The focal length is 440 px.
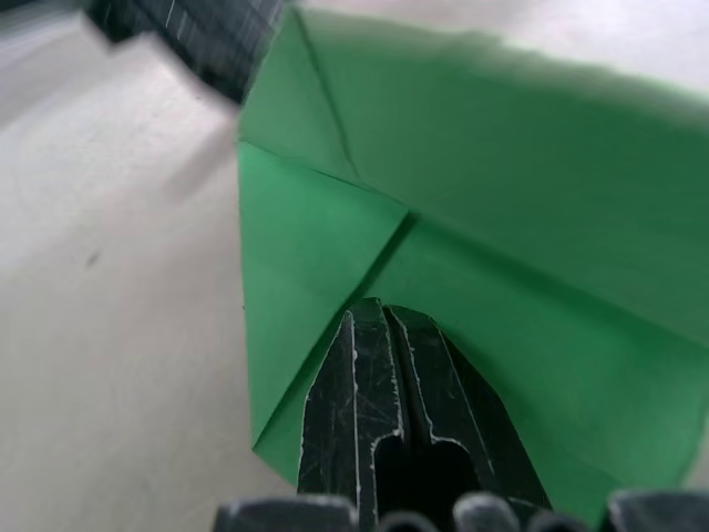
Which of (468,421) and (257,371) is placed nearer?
(468,421)

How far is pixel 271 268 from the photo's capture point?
0.119 metres

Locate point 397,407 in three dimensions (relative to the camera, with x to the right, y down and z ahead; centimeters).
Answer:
(0.6, 2.0, 6.1)

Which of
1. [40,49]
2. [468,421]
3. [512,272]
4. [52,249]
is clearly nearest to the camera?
[468,421]

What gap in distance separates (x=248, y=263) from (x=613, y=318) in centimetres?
9.1

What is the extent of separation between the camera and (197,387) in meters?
0.112

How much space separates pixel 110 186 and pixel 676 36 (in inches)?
7.56

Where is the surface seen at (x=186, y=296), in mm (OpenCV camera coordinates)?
(-49, 10, 126)

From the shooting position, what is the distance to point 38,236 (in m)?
0.160

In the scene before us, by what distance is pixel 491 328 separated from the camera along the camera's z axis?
9.6cm

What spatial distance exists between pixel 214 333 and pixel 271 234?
3.1cm

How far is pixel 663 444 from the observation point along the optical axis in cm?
8.2

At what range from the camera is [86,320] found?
13.5 centimetres

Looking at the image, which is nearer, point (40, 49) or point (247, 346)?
point (247, 346)

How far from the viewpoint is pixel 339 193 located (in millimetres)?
119

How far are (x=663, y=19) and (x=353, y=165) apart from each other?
0.103m

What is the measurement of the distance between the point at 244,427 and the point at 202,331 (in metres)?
0.030

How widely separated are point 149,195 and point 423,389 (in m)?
0.129

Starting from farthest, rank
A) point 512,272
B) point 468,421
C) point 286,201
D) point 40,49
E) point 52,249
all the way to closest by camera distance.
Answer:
point 40,49, point 52,249, point 286,201, point 512,272, point 468,421

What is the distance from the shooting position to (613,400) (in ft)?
0.283

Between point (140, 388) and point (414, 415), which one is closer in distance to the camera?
point (414, 415)

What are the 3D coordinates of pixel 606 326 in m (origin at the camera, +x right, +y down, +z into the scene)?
(0.053, 0.013, 0.091)

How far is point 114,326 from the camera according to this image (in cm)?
13.0
